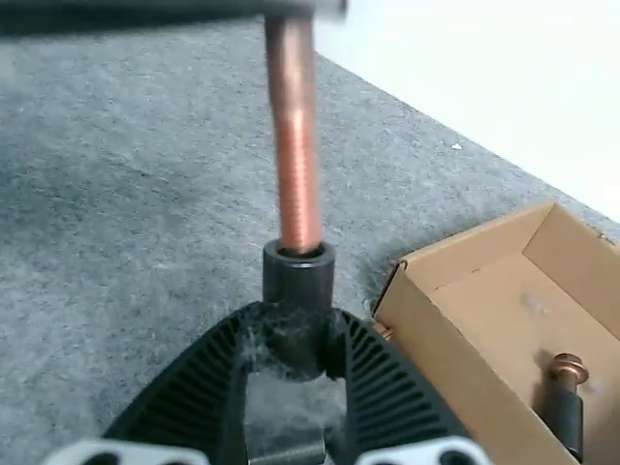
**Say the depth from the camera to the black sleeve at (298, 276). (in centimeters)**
Roughly 10.3 centimeters.

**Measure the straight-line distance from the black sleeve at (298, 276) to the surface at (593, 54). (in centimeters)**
They're about 39.2 centimeters apart.

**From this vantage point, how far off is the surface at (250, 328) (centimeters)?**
It's about 10.9 centimeters away.

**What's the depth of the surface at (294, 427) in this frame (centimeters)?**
Roughly 20.6 centimeters.

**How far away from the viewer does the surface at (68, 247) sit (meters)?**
The depth is 0.249 meters.

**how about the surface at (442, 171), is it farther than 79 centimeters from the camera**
No.

